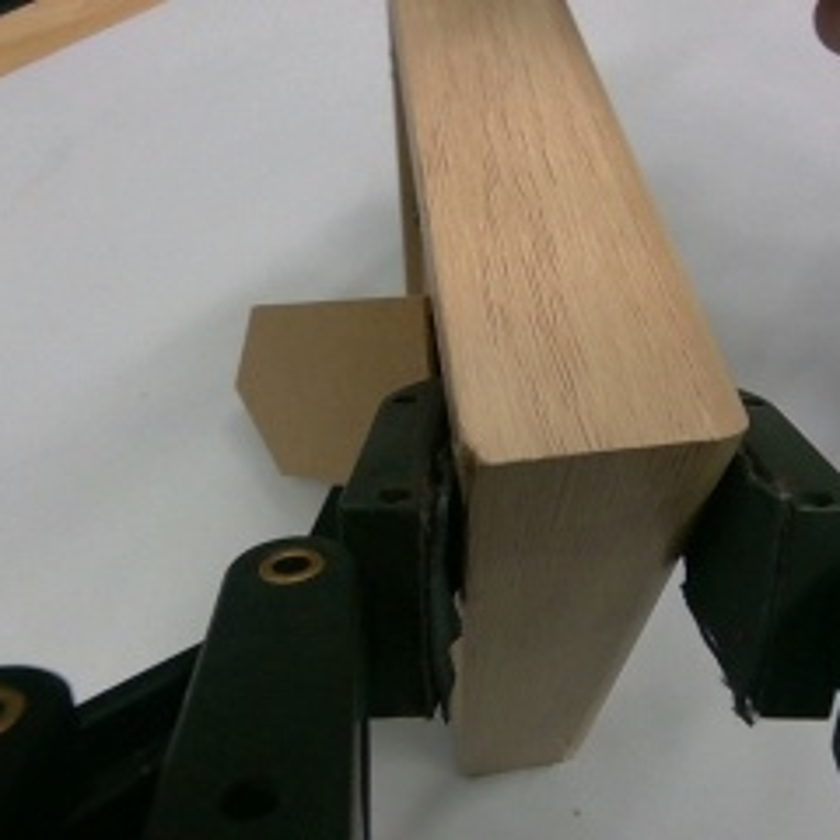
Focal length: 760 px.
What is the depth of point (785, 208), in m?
0.27
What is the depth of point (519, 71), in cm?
10.8
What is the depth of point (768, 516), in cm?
7.3
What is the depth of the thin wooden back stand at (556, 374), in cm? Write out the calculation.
Real span ≈ 2.6 cm
Endpoints: (449, 386), (717, 358)
Span in the image = sqrt((717 - 449)^2 + (386 - 358)^2) = 269 px
Depth = focal length * real span / span in the image = 760 * 2.6 / 269 = 7.3 cm
